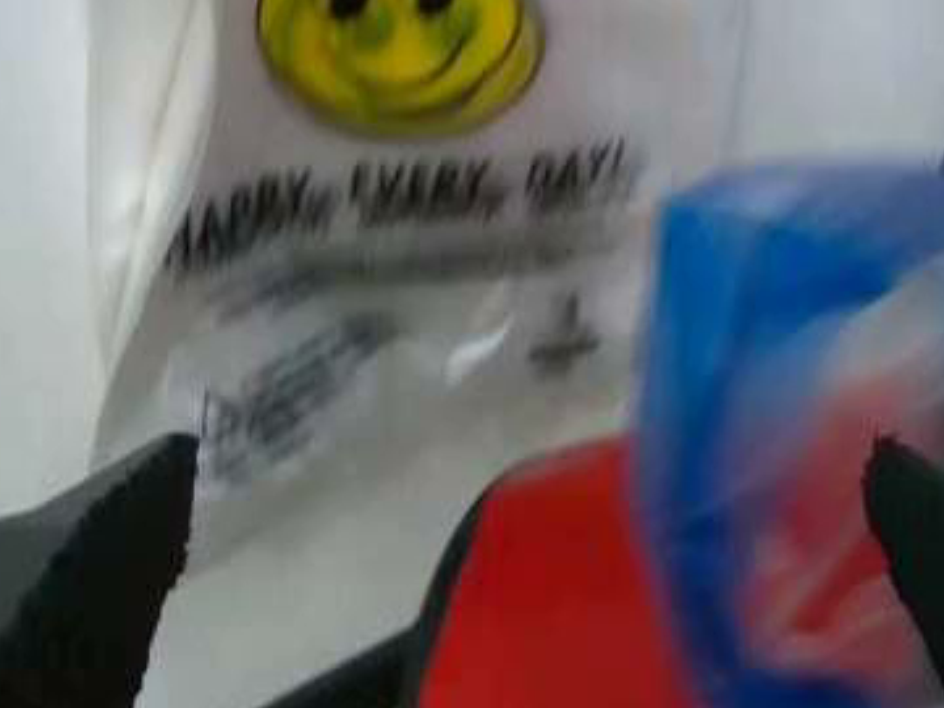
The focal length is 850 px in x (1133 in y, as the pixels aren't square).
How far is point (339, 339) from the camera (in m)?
0.416
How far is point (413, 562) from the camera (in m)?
0.552
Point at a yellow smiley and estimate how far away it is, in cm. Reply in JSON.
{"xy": [399, 27], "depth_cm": 35.3}
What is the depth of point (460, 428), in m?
0.464
